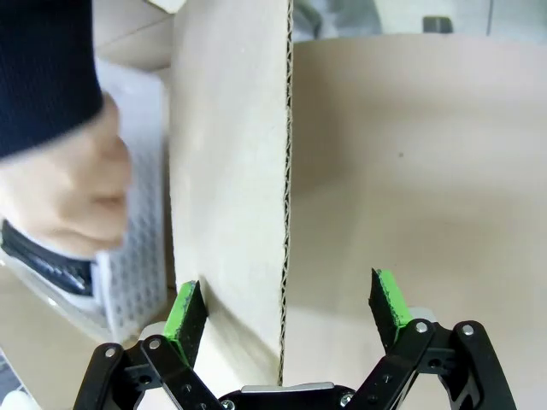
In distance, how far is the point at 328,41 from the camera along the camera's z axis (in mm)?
230

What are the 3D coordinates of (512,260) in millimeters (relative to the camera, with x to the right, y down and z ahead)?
(185, 37, 189)

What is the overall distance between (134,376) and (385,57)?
25.4cm

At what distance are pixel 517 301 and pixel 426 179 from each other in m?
0.129

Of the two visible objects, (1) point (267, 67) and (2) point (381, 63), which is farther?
(2) point (381, 63)

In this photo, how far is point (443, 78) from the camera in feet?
0.637

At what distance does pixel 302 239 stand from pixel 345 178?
67mm

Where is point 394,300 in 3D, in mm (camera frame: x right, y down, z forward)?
(48, 35, 115)

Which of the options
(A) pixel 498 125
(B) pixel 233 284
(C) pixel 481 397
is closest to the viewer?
(C) pixel 481 397

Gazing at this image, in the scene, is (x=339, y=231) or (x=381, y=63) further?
(x=339, y=231)

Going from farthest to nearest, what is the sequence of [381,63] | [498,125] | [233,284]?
[381,63], [498,125], [233,284]

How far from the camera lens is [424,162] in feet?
0.700

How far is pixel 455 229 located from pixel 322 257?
0.377 ft

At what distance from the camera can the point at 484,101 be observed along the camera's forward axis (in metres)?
0.182

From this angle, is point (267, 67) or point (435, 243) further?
point (435, 243)

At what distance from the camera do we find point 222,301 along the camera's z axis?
0.445ft

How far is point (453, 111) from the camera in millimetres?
196

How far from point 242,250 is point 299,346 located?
212mm

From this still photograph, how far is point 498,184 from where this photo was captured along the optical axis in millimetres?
188

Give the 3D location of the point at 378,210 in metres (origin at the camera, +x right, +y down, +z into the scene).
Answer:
(0.082, -0.001, 0.237)

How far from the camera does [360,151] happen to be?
0.774 feet

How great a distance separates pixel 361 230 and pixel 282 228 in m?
0.158

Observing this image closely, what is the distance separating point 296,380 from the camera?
30.3cm
